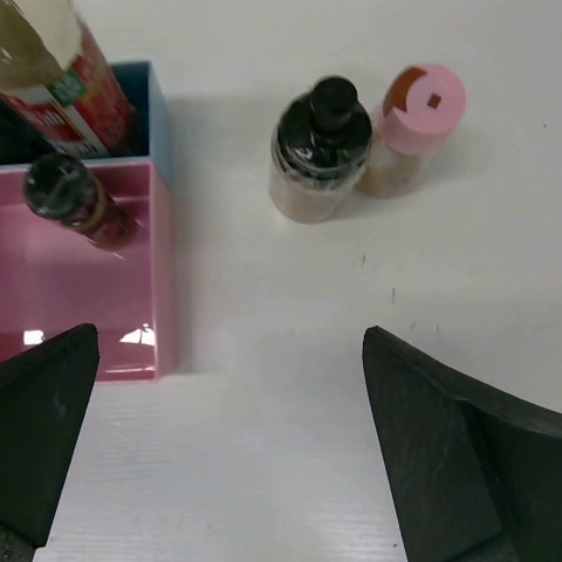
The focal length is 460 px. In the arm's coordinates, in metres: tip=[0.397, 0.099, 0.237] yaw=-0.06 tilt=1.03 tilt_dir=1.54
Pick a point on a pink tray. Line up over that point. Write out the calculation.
Pink tray: pixel (2, 280)
Spot straight below the gripper: (253, 345)
Gap right in the image ≈ -0.205 m
Gap up in the image ≈ 0.052 m
Image right, in the arm's axes = (cos(yaw), sin(yaw)) = (cos(-0.06), sin(-0.06)) = (0.998, -0.060)
Image up, in the arm's axes = (-sin(yaw), cos(yaw)) = (0.060, 0.998)
Move = gap right · image right + gap up · image up = -0.205 · (0.998, -0.060) + 0.052 · (0.060, 0.998) = (-0.201, 0.064) m
Target = tip + move = (0.397, 0.099) + (-0.201, 0.064) = (0.196, 0.163) m
Distance to move = √((-0.201)² + 0.064²) = 0.211 m
Lined up before the move (within 0.02 m)? 0.211 ≥ 0.02, so no
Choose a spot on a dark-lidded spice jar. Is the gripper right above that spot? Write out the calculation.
Dark-lidded spice jar: pixel (64, 193)
Spot straight below the gripper: (253, 345)
Gap right in the image ≈ -0.107 m
Gap up in the image ≈ 0.087 m
Image right, in the arm's axes = (cos(yaw), sin(yaw)) = (cos(-0.06), sin(-0.06)) = (0.998, -0.060)
Image up, in the arm's axes = (-sin(yaw), cos(yaw)) = (0.060, 0.998)
Move = gap right · image right + gap up · image up = -0.107 · (0.998, -0.060) + 0.087 · (0.060, 0.998) = (-0.102, 0.093) m
Target = tip + move = (0.397, 0.099) + (-0.102, 0.093) = (0.295, 0.192) m
Distance to move = √((-0.102)² + 0.093²) = 0.138 m
Lined up (within 0.02 m)? 0.138 ≥ 0.02, so no
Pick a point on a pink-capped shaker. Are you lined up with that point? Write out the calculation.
Pink-capped shaker: pixel (420, 110)
Spot straight below the gripper: (253, 345)
Gap right in the image ≈ 0.105 m
Gap up in the image ≈ 0.140 m
Image right, in the arm's axes = (cos(yaw), sin(yaw)) = (cos(-0.06), sin(-0.06)) = (0.998, -0.060)
Image up, in the arm's axes = (-sin(yaw), cos(yaw)) = (0.060, 0.998)
Move = gap right · image right + gap up · image up = 0.105 · (0.998, -0.060) + 0.140 · (0.060, 0.998) = (0.113, 0.133) m
Target = tip + move = (0.397, 0.099) + (0.113, 0.133) = (0.510, 0.232) m
Distance to move = √(0.113² + 0.133²) = 0.175 m
Lined up (within 0.02 m)? 0.175 ≥ 0.02, so no
